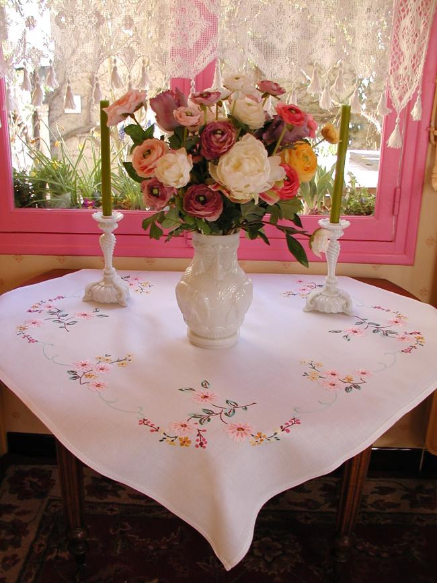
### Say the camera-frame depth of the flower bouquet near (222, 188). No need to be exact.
169 cm

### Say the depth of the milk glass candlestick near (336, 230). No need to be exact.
203 cm

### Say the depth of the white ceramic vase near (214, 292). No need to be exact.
186 cm

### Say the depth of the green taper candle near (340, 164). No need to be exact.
199 cm

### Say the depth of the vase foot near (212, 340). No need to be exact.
190 cm

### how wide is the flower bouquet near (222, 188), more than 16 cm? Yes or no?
yes

